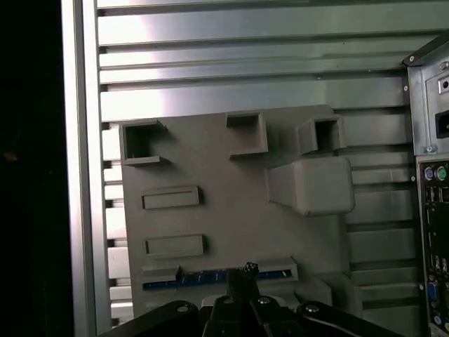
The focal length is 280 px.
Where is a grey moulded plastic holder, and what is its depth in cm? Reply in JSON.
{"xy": [137, 135], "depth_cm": 26.5}
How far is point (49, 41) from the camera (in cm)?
107.5
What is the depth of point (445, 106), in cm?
25.2
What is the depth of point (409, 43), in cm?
28.9
